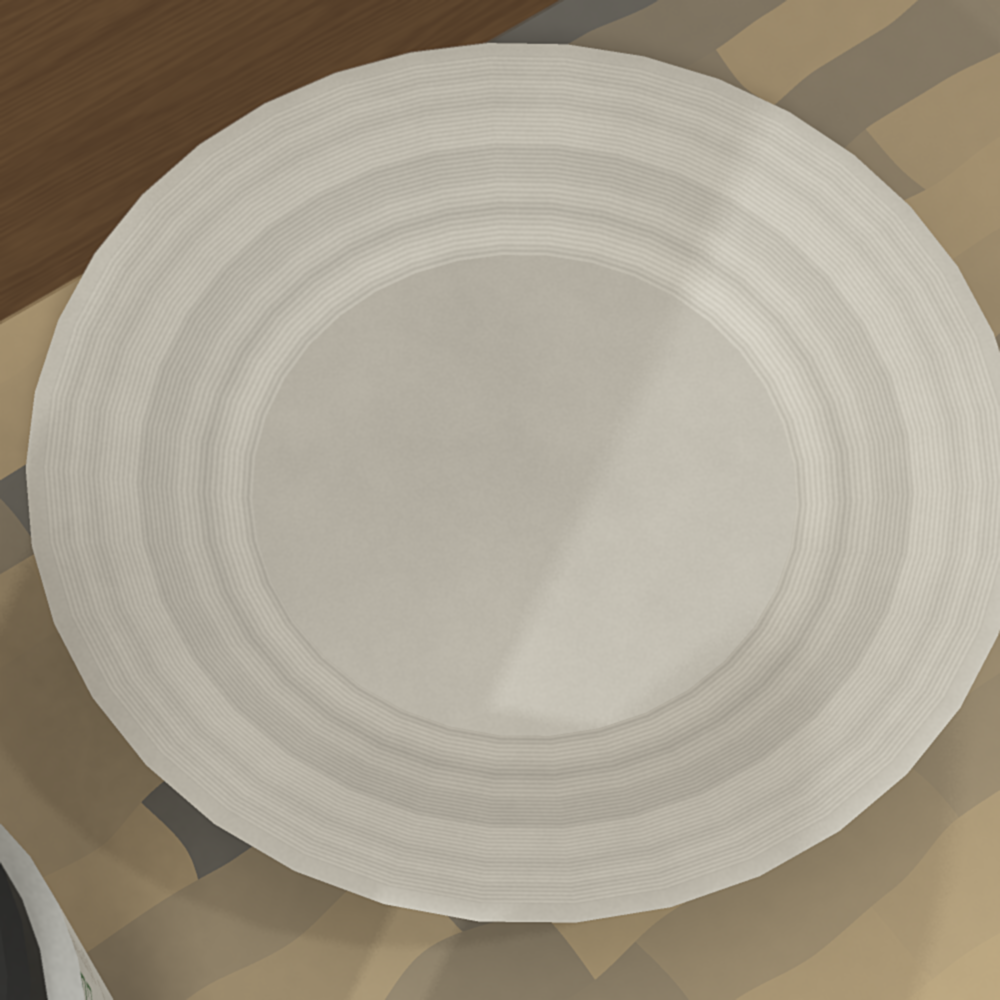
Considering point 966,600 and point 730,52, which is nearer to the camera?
point 966,600

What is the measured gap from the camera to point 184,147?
159.5cm

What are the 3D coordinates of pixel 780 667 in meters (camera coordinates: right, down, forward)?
(0.051, 0.030, 0.388)

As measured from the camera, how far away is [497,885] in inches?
14.01

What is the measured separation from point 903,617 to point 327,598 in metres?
0.105

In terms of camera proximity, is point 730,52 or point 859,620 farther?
point 730,52

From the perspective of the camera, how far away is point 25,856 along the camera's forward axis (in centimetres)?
24.4

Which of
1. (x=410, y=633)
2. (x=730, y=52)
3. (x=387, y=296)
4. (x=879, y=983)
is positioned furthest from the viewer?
(x=730, y=52)

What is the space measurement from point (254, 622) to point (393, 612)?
0.026 meters

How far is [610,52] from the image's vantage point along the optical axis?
1.423 feet

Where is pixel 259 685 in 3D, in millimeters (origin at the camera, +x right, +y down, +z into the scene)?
(-43, 33, 382)

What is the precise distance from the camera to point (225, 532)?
400 mm

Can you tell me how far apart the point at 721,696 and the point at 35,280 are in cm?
122.7

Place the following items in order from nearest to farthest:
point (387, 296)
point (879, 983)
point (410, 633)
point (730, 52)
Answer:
point (879, 983) < point (410, 633) < point (387, 296) < point (730, 52)

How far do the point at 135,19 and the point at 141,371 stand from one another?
130.9 centimetres

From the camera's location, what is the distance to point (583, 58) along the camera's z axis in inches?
17.05

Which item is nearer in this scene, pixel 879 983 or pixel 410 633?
pixel 879 983

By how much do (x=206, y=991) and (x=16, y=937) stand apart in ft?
0.494

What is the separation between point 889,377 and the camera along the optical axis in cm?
41.0

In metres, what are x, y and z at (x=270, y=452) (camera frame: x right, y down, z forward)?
(-0.044, -0.009, 0.411)

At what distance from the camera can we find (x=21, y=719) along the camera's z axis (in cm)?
38.9

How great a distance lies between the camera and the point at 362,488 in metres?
0.407

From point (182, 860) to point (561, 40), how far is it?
19.7cm
